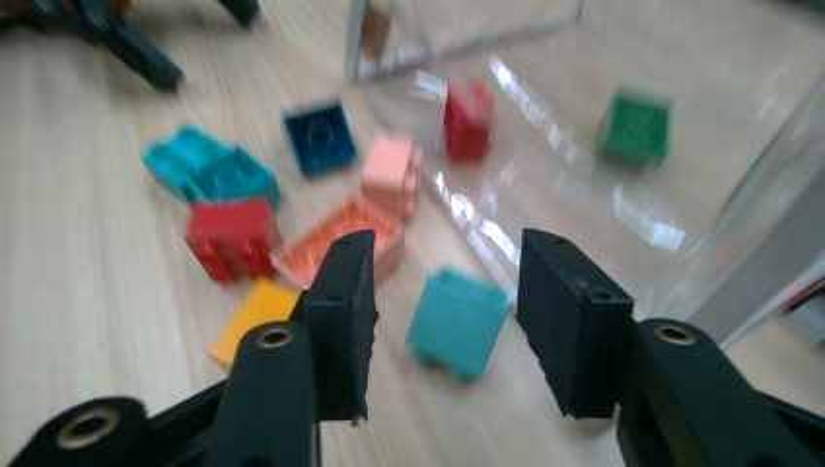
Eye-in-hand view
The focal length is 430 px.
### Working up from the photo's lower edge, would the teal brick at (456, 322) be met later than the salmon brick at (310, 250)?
no

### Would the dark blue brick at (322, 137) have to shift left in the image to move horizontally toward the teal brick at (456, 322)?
no

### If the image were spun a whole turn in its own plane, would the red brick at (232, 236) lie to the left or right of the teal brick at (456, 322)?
left

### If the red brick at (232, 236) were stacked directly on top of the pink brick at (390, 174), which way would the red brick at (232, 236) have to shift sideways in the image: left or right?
right

